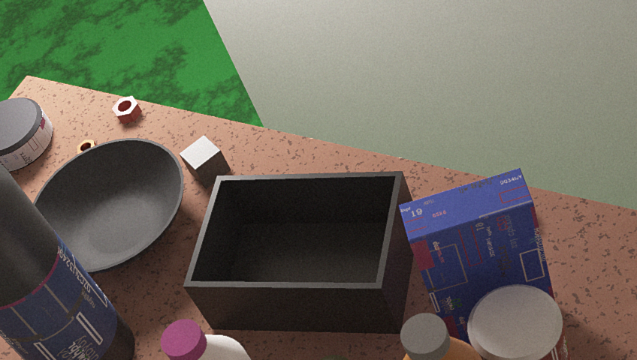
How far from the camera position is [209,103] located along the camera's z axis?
8.138ft

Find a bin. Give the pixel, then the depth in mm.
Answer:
[303, 248], 1009 mm

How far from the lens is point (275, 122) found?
1.745m

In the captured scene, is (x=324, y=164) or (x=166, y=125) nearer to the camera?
(x=324, y=164)

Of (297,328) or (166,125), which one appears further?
(166,125)

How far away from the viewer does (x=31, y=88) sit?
1.273 metres

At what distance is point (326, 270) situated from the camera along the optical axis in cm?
98.6

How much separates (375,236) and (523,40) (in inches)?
17.13

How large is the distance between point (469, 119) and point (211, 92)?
1110 millimetres

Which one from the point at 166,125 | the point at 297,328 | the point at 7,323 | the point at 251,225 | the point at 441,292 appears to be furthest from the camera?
the point at 166,125

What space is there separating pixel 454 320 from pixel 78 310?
309 mm

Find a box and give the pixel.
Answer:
[475,244]

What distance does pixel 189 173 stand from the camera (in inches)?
43.88

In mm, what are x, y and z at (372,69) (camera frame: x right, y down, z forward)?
(74, -152, 1508)

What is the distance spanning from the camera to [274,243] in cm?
102.2

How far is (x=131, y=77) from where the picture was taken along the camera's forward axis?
261.4 centimetres

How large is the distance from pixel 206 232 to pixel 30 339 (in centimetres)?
17.5

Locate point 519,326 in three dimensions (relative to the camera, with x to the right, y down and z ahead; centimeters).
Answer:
(13.9, 10.1, 75.9)

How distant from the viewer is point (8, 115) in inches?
47.13
